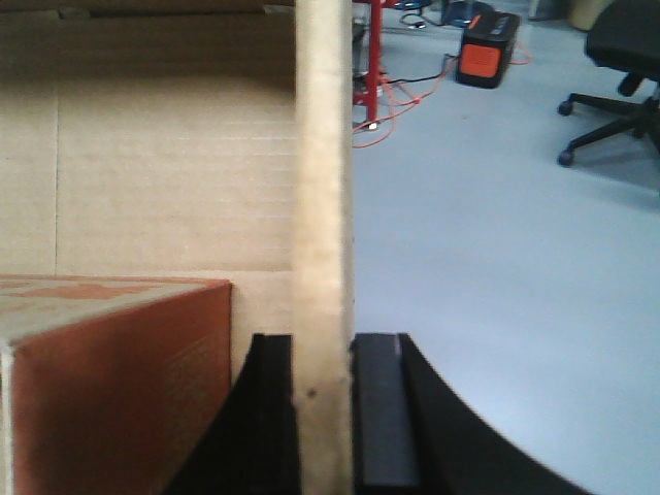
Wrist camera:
camera depth of point [192, 366] - 24.2 cm
straight-line distance point [237, 269] to point [426, 304] - 89.5 cm
distance between point [477, 302] and point [192, 366] - 92.8 cm
point [618, 261] distance from viewpoint - 111.5 cm
point [27, 220] camera depth - 28.2 cm
distance from camera to point [426, 304] - 111.1 cm
distance camera to point [470, 255] - 111.2 cm
